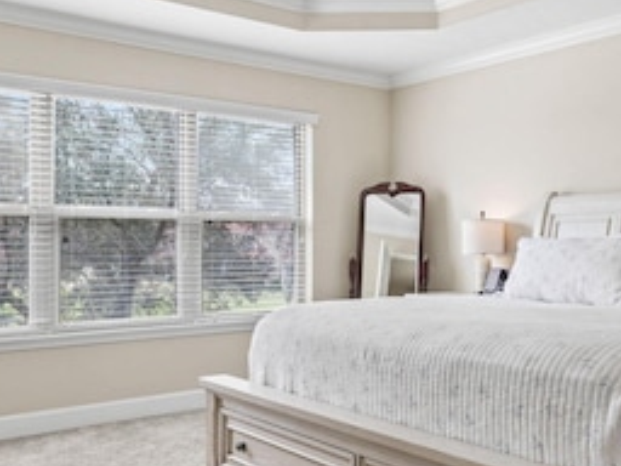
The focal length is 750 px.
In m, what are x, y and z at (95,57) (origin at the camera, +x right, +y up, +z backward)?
(-1.28, 1.07, -4.86)

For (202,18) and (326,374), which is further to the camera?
(202,18)

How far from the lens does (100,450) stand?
13.7ft

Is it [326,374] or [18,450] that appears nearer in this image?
[326,374]

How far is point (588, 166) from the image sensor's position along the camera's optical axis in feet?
14.8

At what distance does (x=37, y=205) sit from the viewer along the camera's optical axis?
466 centimetres

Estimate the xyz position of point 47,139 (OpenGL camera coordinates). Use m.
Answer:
(-1.52, 0.54, -4.72)

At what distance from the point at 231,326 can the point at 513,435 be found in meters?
3.59

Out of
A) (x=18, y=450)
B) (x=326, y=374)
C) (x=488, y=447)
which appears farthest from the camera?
(x=18, y=450)

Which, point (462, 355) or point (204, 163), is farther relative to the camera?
point (204, 163)

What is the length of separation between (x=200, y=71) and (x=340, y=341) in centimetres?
306

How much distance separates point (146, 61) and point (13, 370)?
2048mm

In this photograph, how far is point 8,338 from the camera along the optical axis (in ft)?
14.9

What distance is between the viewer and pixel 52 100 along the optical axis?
474 cm

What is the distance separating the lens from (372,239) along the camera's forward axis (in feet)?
19.0

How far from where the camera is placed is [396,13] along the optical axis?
15.6ft

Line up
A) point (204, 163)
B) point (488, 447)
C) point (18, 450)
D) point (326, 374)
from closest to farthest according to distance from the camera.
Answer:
point (488, 447)
point (326, 374)
point (18, 450)
point (204, 163)

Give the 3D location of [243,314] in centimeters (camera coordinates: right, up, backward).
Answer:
(-45, -59, -547)

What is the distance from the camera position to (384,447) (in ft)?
7.44

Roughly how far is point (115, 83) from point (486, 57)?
2459 mm

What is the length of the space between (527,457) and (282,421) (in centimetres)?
111

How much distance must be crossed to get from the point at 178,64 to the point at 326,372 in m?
3.06

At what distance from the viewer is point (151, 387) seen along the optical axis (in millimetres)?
5046
